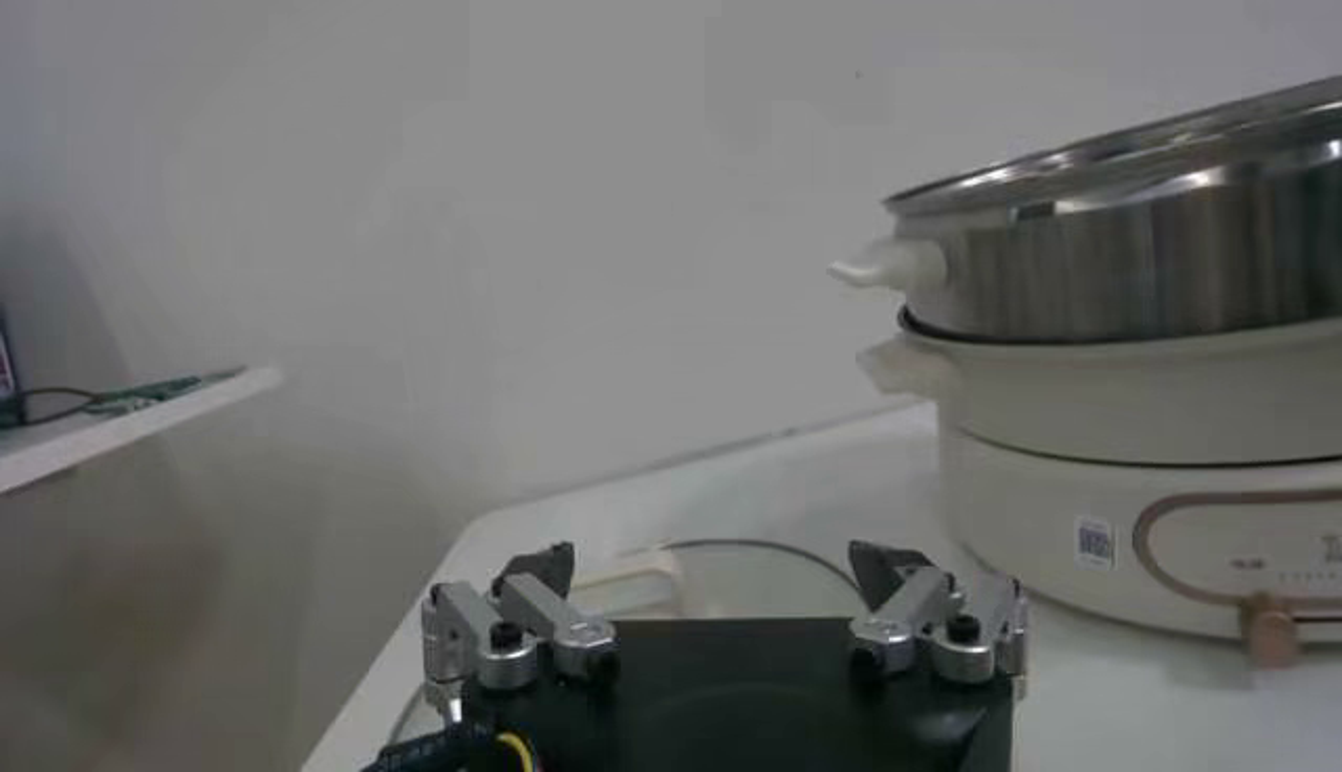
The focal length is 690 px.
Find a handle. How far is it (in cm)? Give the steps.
Position in the image: (896, 263)
Edge pixels: (851, 260), (947, 270)
Size in the image = √((947 − 851)² + (270 − 260)²) = 97 px
True size ≈ 5.1 cm
Depth = focal length × true size / size in the image = 690 × 5.1 / 97 = 36.3 cm
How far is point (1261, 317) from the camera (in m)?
0.253
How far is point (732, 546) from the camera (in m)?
0.517
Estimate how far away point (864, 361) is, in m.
0.414
